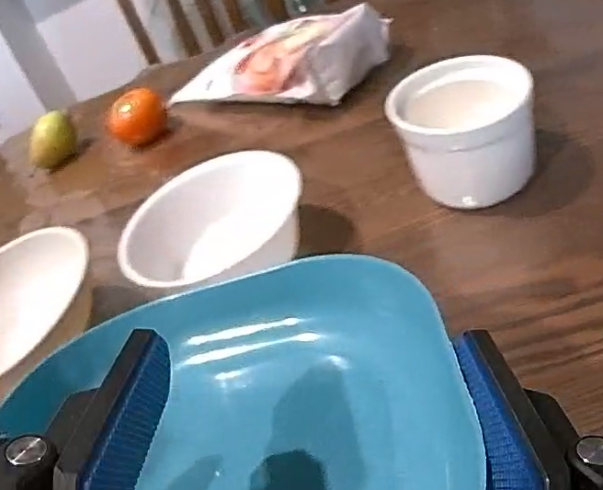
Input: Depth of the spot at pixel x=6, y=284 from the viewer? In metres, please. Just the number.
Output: 0.369
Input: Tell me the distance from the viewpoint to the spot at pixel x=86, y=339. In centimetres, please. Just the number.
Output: 16.8
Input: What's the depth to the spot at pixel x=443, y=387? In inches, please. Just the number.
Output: 4.6
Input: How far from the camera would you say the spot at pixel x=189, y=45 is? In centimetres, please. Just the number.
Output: 128.8
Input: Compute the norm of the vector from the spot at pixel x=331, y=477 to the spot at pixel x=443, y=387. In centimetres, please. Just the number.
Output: 3.3
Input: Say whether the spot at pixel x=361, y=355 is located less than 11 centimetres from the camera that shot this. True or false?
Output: False.
